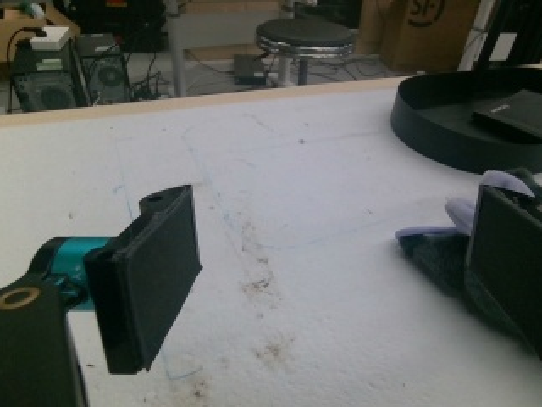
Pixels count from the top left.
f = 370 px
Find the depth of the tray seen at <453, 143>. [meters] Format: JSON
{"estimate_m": 0.283}
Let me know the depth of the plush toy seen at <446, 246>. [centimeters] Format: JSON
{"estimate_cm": 18.6}
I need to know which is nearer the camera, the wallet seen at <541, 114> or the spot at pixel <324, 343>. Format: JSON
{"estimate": "spot at pixel <324, 343>"}
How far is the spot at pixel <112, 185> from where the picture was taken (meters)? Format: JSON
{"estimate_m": 0.257}
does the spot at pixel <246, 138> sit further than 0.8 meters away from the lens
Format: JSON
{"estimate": false}
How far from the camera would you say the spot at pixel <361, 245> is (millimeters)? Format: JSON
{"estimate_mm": 218}
